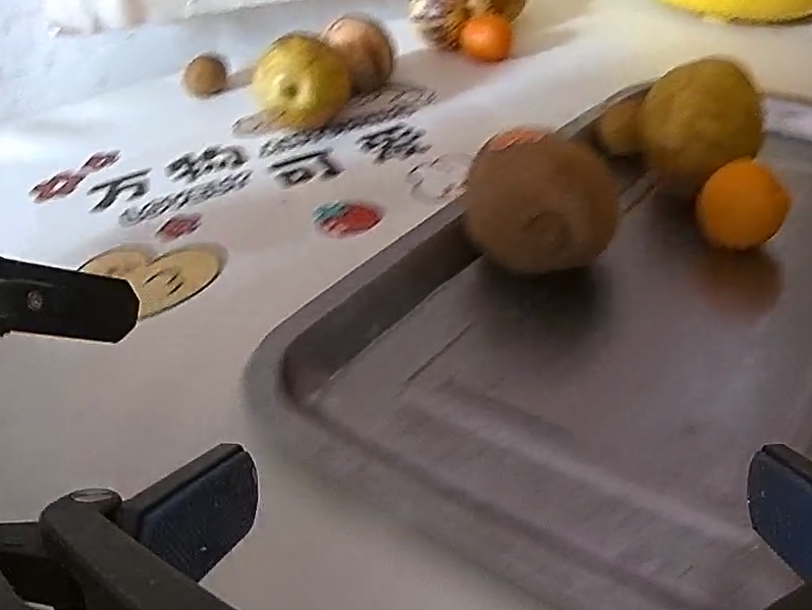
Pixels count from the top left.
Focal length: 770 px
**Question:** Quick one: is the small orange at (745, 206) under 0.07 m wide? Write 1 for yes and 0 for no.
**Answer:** 1

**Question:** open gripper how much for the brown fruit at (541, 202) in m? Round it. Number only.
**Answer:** 0.05

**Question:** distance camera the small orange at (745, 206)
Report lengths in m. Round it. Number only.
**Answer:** 0.27

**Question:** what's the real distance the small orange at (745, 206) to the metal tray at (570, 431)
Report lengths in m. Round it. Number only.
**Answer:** 0.11

